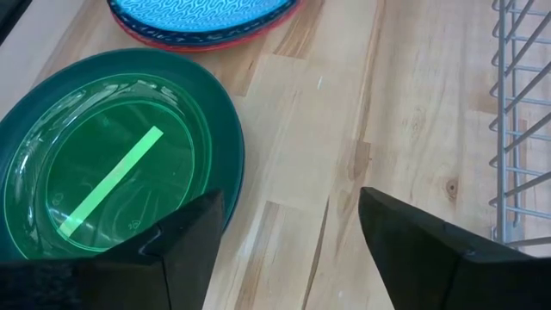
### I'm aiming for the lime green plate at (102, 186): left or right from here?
Left

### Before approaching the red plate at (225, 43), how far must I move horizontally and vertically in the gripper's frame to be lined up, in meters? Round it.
Left: 0.05 meters, up: 0.06 meters

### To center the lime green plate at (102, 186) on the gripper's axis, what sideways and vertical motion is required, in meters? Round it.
Left: 0.14 meters, down: 0.04 meters

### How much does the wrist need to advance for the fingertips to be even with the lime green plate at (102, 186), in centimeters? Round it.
About 10 centimeters

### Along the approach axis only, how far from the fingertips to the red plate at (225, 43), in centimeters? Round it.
About 16 centimeters

